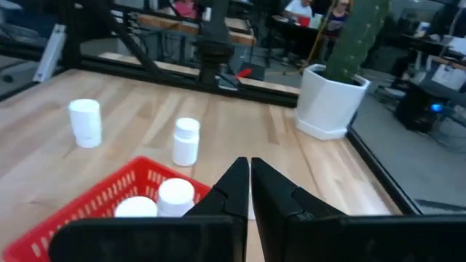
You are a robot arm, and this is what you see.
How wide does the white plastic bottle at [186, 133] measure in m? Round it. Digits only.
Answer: 0.04
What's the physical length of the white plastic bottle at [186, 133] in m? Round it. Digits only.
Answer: 0.08
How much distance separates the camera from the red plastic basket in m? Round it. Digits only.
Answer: 0.30
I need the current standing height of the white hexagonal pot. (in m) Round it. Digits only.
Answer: 0.13
